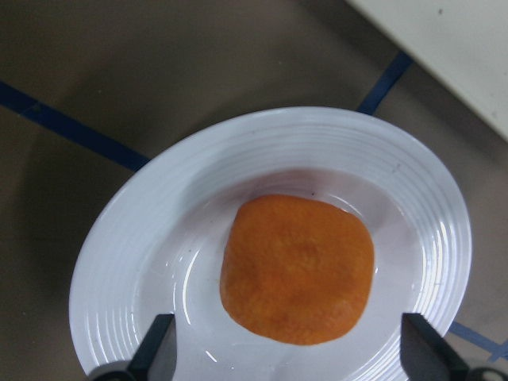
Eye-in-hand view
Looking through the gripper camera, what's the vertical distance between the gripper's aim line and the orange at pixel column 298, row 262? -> up 0.021 m
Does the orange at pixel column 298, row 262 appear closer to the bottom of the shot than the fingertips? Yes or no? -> no
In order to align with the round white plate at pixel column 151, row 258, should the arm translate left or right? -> left
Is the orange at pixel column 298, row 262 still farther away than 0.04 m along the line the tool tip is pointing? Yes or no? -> no
